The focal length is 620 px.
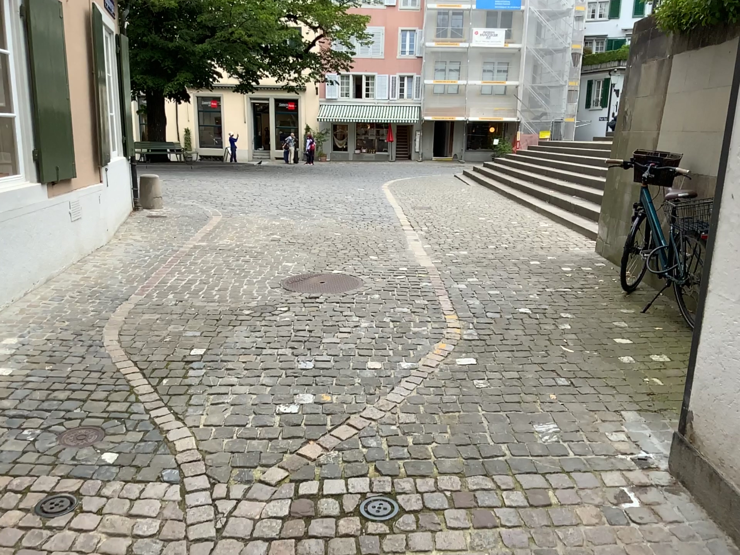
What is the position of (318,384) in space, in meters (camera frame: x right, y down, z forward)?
(-0.25, 0.59, 3.38)

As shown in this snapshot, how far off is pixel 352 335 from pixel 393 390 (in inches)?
34.9

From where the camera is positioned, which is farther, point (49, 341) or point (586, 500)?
point (49, 341)

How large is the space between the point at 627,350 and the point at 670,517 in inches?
69.2

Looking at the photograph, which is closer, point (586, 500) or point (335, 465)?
point (586, 500)

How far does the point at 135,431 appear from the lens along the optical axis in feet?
9.27

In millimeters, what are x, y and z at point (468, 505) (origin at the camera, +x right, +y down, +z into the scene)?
(390, 852, 2301)

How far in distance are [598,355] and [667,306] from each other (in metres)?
1.35

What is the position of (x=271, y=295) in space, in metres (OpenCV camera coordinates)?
(-0.74, 0.14, 4.96)

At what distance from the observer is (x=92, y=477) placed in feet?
8.03

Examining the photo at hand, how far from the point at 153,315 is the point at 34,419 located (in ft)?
5.26

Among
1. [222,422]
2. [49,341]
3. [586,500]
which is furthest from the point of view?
[49,341]

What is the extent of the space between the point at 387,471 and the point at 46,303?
129 inches

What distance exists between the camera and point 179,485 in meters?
2.43

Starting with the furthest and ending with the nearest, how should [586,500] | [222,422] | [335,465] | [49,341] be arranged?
[49,341], [222,422], [335,465], [586,500]

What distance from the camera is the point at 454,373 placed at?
3537 millimetres

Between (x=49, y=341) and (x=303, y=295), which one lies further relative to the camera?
(x=303, y=295)

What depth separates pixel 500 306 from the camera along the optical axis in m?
4.78

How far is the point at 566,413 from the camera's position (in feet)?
9.83

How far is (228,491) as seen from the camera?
2.41 meters

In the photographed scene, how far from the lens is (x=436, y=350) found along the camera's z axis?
3.90 metres

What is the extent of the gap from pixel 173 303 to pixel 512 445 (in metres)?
2.92

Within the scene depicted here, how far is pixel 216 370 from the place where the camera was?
3.54 meters
